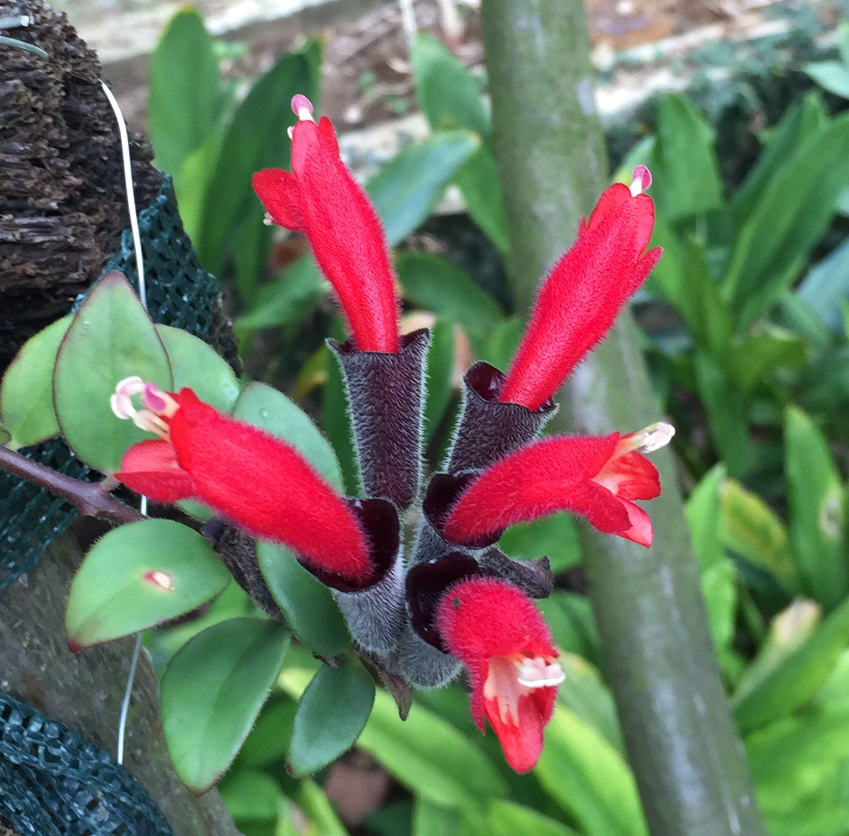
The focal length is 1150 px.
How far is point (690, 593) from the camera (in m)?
0.443
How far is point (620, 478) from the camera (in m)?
0.233
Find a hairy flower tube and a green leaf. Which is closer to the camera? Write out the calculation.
Hairy flower tube: at (239, 477), depth ≈ 21.6 cm
Green leaf: at (250, 152), depth ≈ 57.3 cm
Compare the depths: 21.6 < 57.3
Closer: hairy flower tube
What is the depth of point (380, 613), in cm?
24.6
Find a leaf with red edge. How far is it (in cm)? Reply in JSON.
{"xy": [101, 367], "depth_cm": 24.5}
